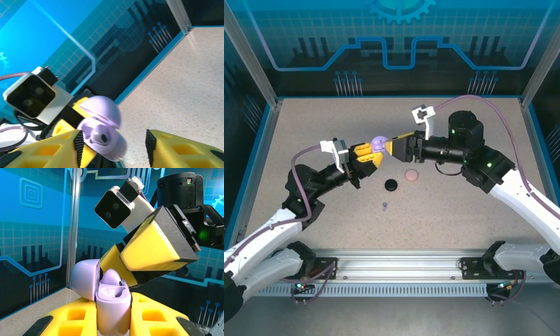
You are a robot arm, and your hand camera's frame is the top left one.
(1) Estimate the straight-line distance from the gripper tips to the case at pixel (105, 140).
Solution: 0.3 inches
